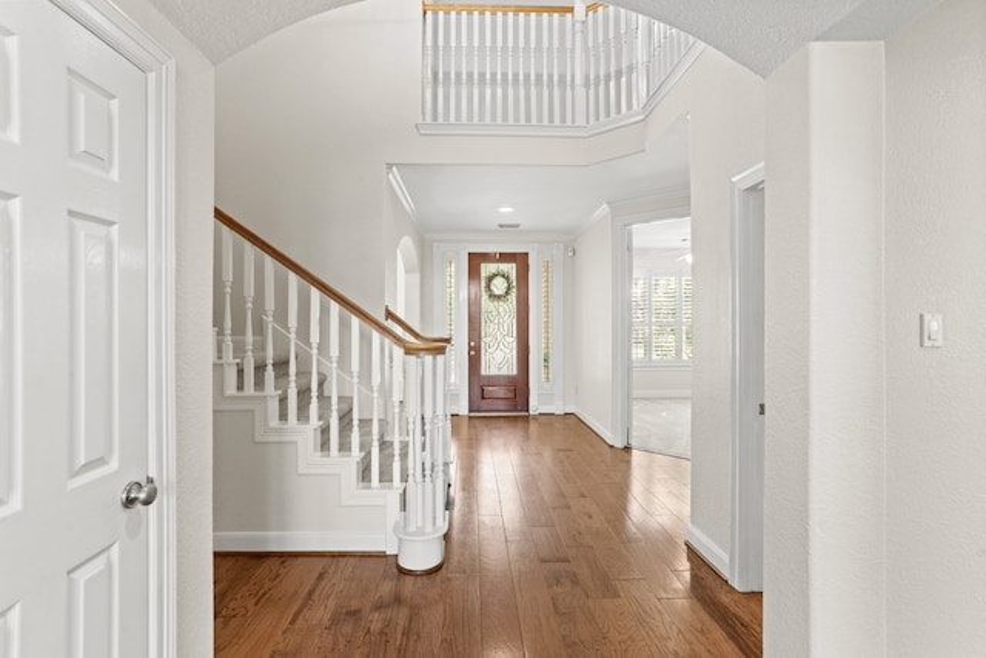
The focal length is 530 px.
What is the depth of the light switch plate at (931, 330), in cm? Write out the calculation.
Edges: (931, 313), (932, 348)
Real span ≈ 9.7 cm
Span in the image = sqrt((932 - 931)^2 + (348 - 313)^2) = 35 px
Depth = focal length * real span / span in the image = 530 * 9.7 / 35 = 146.9 cm
